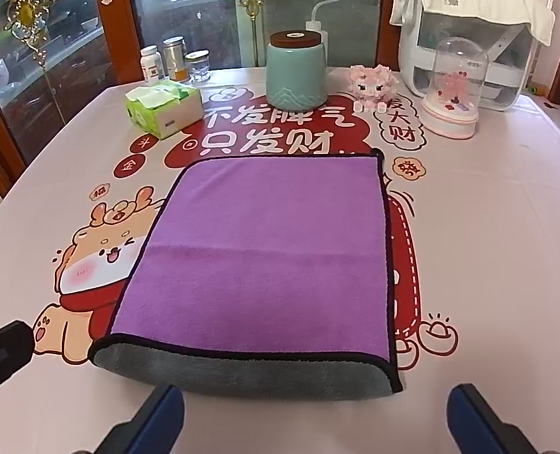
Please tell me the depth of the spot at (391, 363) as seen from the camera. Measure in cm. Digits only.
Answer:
28.9
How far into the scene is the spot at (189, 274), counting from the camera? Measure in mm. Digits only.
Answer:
377
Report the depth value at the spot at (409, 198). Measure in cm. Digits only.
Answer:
44.3
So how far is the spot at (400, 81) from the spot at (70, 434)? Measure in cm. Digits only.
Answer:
84.7
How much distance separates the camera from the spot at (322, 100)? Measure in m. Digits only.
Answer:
0.620
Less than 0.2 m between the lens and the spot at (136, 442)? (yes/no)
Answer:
yes
